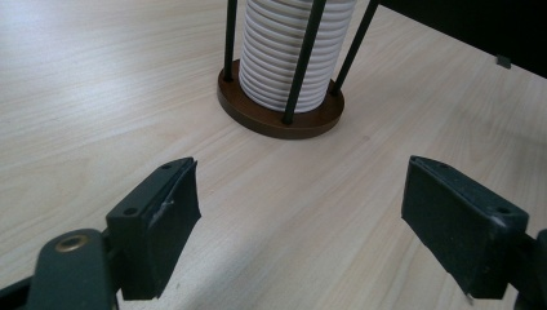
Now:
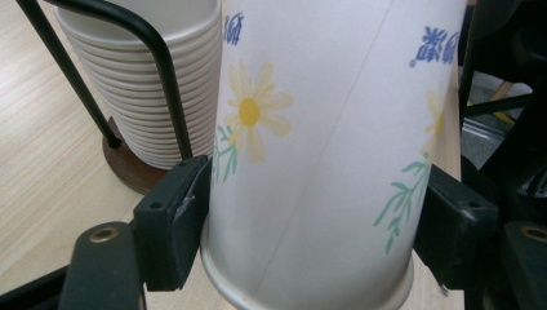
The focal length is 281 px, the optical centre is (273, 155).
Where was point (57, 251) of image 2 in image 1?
[160, 135]
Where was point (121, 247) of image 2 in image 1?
on the gripper
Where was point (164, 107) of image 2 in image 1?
[297, 30]
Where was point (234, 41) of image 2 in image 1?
out of view
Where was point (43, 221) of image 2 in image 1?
[156, 113]
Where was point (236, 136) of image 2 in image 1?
out of view
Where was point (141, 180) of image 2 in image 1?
[242, 108]
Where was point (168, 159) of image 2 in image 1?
[272, 94]
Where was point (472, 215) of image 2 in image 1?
on the gripper
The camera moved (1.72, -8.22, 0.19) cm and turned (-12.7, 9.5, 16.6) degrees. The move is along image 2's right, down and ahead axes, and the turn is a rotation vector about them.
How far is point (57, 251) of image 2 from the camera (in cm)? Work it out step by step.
Match in image 1: (160, 135)
Lens distortion: small
Corrected for the turn = (160, 135) rotated by (12.7, -9.5, -16.6) degrees = (87, 112)
Shift in y = 112 - 251 = -139 px
Pixels from centre = 112 - 155 = -43 px
Depth = (focal length * move down - pixels from centre * move ahead) / shift = (281 * (-8.22) - (-43) * 0.19) / (-139) = (-2309.82 - (-8.17)) / (-139) = -2301.65 / (-139) = 16.6 cm
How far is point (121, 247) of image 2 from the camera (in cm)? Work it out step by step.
Match in image 1: it moves with the camera, so can't triangulate
Depth by eye ~ 5.5 cm
